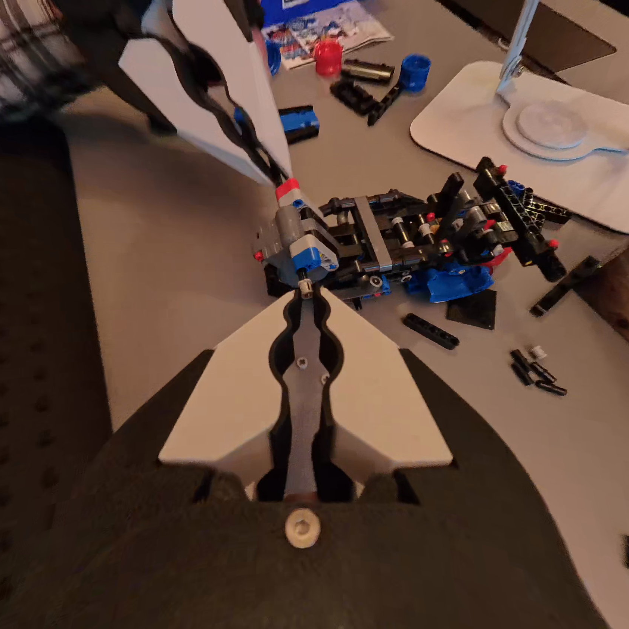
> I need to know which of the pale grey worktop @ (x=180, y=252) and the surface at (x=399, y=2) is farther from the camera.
the surface at (x=399, y=2)
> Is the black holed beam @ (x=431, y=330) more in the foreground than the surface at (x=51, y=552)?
no
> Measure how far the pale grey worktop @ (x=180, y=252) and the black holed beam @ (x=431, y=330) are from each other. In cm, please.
20.9cm
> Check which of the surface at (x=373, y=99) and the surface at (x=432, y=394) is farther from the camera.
the surface at (x=373, y=99)
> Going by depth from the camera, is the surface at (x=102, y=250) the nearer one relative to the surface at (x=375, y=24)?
yes
